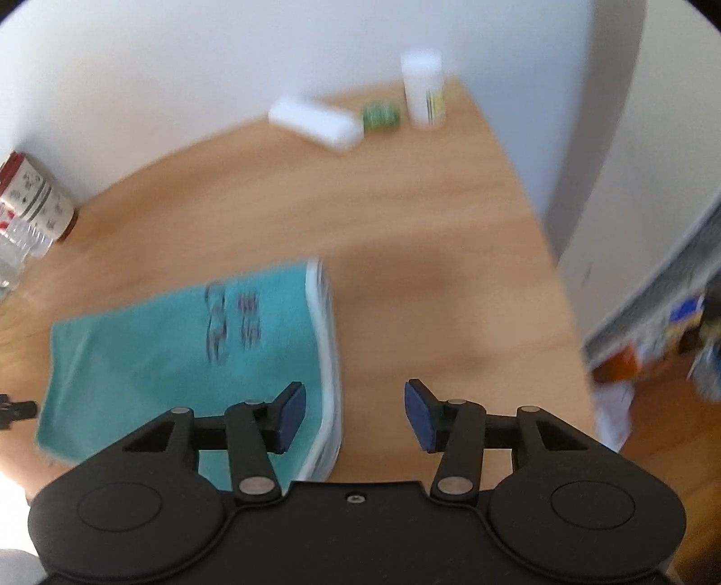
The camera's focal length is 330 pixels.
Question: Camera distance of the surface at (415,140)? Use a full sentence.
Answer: Looking through the camera, the surface at (415,140) is about 28.5 centimeters away.

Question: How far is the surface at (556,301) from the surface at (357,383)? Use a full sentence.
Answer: The direct distance between the surface at (556,301) and the surface at (357,383) works out to 15.0 centimeters.

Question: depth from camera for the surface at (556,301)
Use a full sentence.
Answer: The camera sees the surface at (556,301) at a depth of 20.2 centimeters.

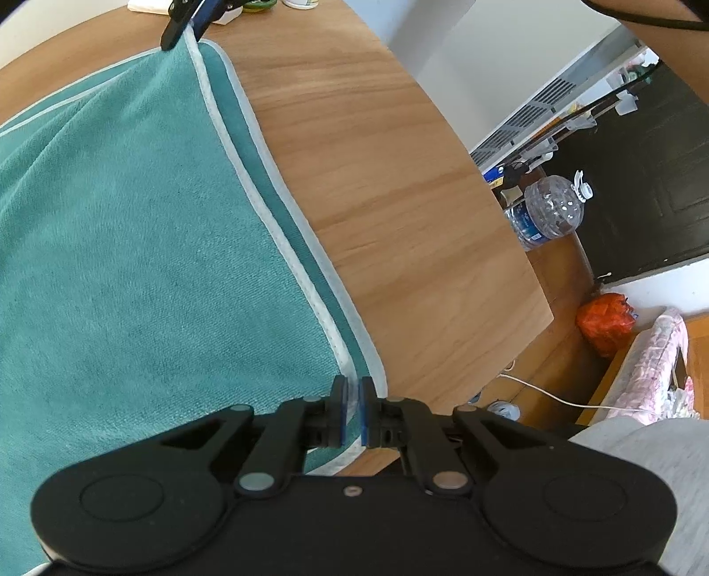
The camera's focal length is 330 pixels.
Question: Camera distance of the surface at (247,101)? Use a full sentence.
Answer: Looking through the camera, the surface at (247,101) is about 18.7 centimeters away.

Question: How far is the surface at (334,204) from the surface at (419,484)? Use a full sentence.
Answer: The direct distance between the surface at (334,204) and the surface at (419,484) works out to 18.7 centimeters.

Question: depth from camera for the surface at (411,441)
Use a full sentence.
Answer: The camera sees the surface at (411,441) at a depth of 7.3 centimeters.

